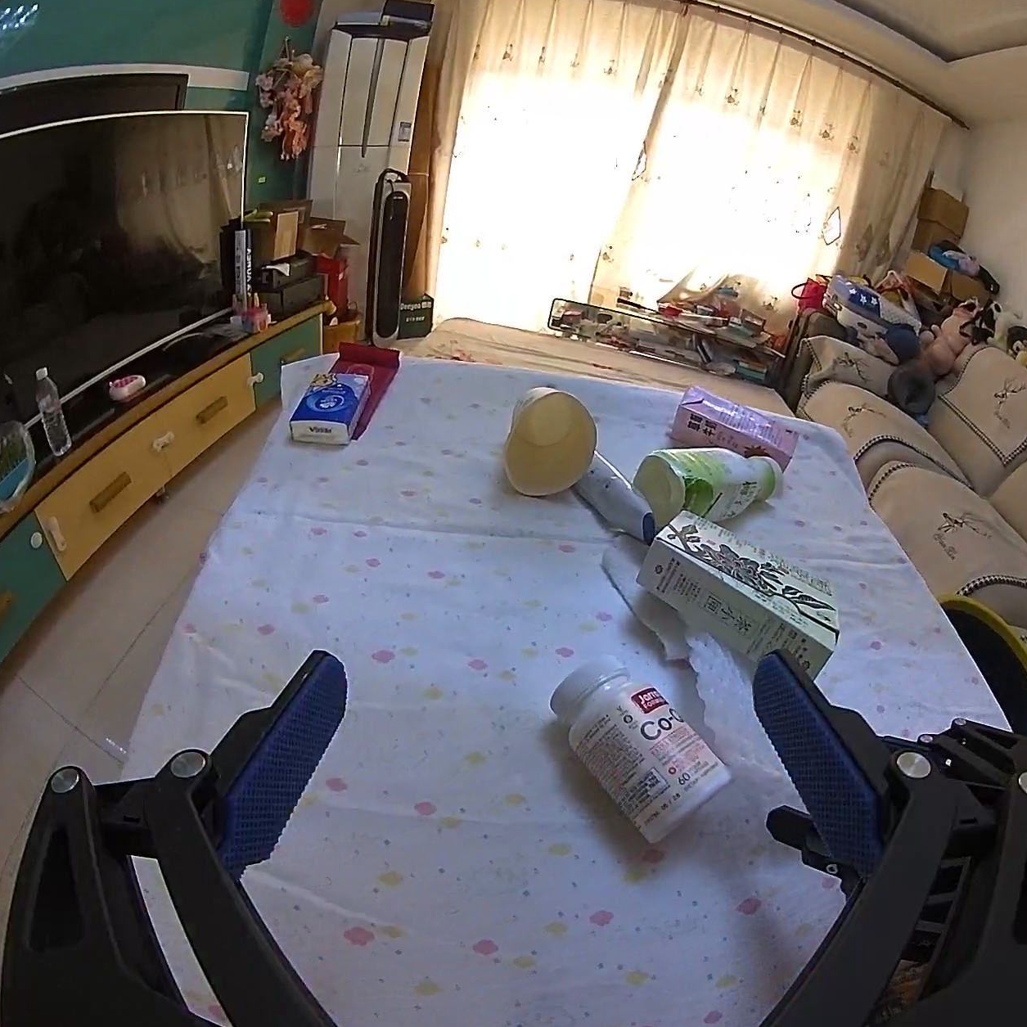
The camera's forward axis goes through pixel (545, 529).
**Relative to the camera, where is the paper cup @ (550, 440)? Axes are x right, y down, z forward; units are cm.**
0.5, -5.8, 35.9

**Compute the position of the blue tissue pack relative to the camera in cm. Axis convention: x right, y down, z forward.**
-17.9, -9.1, 38.5

